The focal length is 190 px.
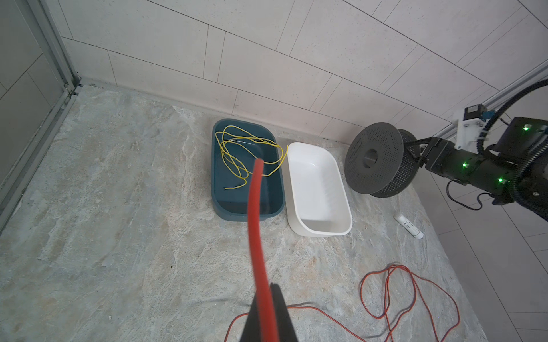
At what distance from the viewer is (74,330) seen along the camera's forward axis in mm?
272

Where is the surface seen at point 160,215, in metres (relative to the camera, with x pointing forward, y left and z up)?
(0.382, 0.208, -0.063)

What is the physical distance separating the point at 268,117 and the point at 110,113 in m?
0.417

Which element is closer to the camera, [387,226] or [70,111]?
[70,111]

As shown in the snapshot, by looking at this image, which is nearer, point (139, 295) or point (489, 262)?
point (139, 295)

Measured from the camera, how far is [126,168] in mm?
399

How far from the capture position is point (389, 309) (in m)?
0.475

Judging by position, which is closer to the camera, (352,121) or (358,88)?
(358,88)

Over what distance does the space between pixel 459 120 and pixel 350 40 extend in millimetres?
296

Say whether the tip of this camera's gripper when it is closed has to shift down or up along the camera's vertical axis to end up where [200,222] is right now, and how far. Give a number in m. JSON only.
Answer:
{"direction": "down", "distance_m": 0.029}

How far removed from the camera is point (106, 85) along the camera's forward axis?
1.606 ft

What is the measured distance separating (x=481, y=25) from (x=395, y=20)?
0.702ft

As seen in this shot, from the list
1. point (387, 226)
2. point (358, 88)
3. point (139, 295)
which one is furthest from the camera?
point (387, 226)

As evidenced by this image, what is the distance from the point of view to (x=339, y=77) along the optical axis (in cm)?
53.8

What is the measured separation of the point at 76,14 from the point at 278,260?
0.628 metres

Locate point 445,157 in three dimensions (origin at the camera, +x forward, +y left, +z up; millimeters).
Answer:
(413, -392, 50)

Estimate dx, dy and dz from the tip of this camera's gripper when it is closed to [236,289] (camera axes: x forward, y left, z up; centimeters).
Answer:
(27.7, 5.4, -14.4)

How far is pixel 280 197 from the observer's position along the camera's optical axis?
1.458ft

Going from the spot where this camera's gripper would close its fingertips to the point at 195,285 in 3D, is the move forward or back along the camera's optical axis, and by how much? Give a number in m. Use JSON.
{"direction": "forward", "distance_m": 0.256}

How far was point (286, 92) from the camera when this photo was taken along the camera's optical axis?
1.857ft

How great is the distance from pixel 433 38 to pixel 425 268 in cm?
59.4

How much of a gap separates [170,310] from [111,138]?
354mm

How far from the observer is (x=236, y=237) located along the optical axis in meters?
0.416

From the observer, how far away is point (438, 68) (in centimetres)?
53.6

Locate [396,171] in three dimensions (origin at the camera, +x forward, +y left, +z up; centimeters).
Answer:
(45.3, -31.3, 2.3)

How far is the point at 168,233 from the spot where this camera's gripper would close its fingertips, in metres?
0.337

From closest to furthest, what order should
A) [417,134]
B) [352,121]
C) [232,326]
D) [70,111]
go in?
[232,326] → [70,111] → [352,121] → [417,134]
